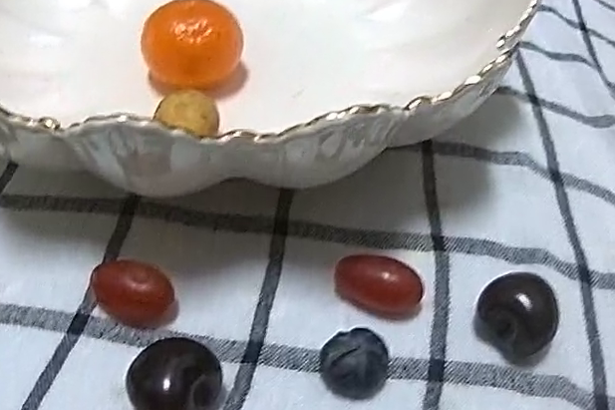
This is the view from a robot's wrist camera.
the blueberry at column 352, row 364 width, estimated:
2.1 centimetres.
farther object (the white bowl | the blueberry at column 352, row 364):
The white bowl.
